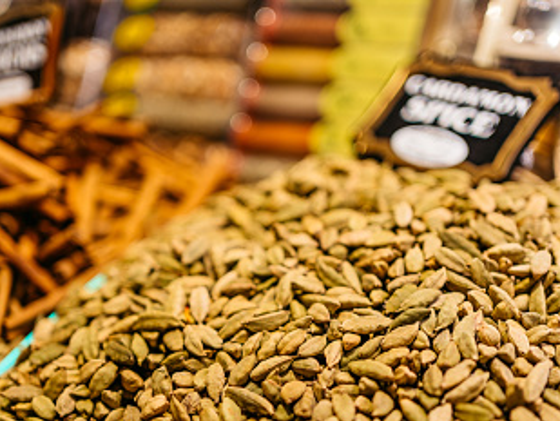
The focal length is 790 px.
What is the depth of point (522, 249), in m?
0.274
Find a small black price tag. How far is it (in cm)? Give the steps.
Pixel: (455, 118)
Edges: (359, 131), (555, 104)
Span in the image = sqrt((555 - 359)^2 + (131 - 104)^2) = 198 px
True span ≈ 8.6 cm
Depth = focal length * true span / span in the image = 790 * 8.6 / 198 = 34.3 cm
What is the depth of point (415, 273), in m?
0.275
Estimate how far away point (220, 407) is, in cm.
25.3
